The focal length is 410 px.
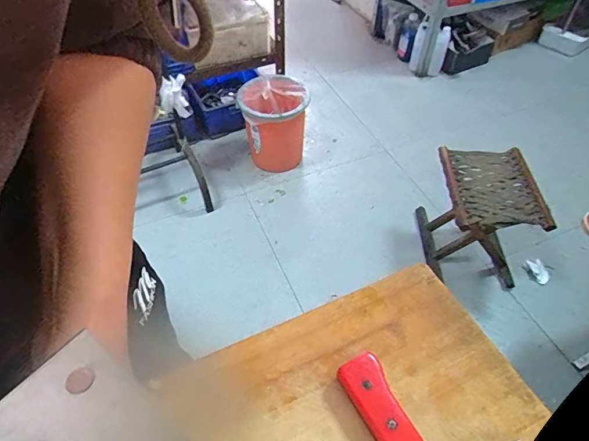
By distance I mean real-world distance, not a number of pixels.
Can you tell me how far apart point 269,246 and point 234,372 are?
983 millimetres

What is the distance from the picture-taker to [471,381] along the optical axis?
31.0cm

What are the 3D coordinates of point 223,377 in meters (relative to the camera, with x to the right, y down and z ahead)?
(-0.054, 0.120, 0.315)

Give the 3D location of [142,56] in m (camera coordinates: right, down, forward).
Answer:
(-0.094, -0.101, 0.254)

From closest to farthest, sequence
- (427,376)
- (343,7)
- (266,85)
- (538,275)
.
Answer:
(427,376) < (538,275) < (266,85) < (343,7)

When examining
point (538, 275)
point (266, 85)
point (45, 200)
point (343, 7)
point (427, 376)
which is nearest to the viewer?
point (45, 200)

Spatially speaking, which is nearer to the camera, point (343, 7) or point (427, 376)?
point (427, 376)

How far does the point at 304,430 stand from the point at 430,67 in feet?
6.392

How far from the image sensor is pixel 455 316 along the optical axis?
0.343 m

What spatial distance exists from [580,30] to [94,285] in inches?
96.85

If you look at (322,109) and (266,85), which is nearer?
(266,85)

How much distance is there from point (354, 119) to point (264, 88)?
0.437 meters

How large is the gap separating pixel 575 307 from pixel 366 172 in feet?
2.556

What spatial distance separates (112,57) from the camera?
0.787ft

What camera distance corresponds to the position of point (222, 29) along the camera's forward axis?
4.481 feet

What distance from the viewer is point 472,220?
1.016 m

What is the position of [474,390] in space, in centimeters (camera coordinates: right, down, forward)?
(13.4, 12.7, 30.6)

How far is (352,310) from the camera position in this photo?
352 millimetres

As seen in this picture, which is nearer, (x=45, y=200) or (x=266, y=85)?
(x=45, y=200)

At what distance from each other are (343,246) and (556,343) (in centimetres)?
65.2

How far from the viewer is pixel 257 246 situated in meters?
1.302

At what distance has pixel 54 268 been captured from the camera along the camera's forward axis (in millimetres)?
223

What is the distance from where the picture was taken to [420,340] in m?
0.331
